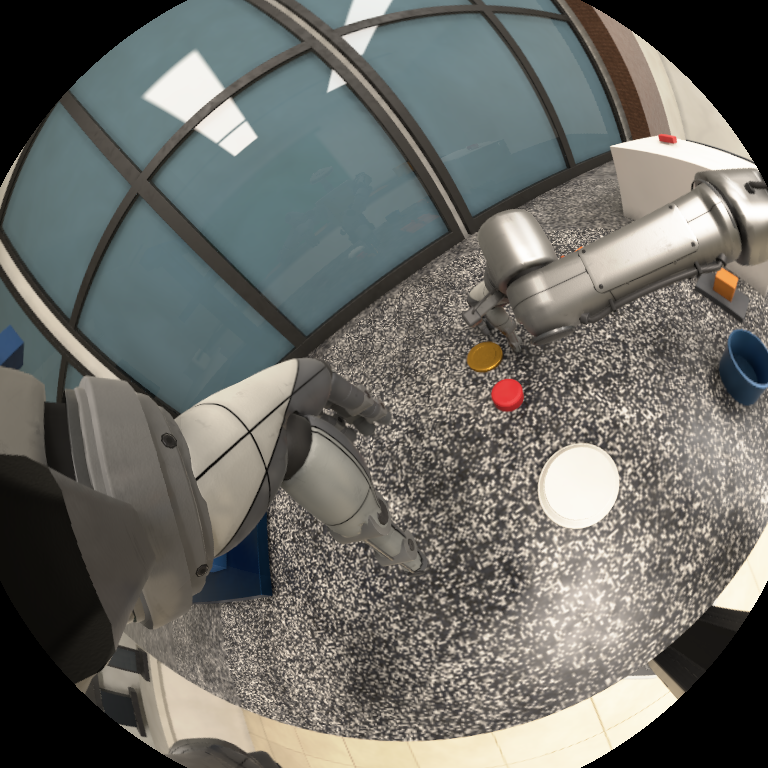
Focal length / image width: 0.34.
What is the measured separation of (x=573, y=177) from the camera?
661 millimetres

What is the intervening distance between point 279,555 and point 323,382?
0.529 m

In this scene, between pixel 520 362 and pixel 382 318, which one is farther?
pixel 382 318

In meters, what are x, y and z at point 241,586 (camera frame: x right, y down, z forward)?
(-0.317, 0.451, 0.393)

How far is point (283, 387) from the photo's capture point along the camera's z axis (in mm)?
89

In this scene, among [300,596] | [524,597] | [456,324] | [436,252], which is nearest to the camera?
[524,597]

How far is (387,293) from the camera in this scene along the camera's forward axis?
0.839 meters

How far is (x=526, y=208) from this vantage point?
27.59 inches

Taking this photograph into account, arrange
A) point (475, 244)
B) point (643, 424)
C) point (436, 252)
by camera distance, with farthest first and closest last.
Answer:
point (436, 252) → point (475, 244) → point (643, 424)

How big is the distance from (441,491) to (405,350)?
1.127ft

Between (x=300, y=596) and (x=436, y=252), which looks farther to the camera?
(x=436, y=252)

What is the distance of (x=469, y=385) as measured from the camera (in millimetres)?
444

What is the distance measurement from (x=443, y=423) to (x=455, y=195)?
742 mm

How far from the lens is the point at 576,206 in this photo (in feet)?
1.809

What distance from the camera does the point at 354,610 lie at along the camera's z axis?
0.299m

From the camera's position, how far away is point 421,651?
214mm

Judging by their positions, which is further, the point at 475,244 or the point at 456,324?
the point at 475,244

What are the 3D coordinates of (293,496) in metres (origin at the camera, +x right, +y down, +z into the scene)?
(-0.033, 0.041, 0.084)

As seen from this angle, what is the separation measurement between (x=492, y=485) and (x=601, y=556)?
18.6 centimetres

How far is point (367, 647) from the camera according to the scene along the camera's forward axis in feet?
0.807

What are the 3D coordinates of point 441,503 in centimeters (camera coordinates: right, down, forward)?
(8.4, 17.5, 34.8)

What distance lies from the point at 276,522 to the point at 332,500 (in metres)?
0.555

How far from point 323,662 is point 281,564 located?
22.9 centimetres
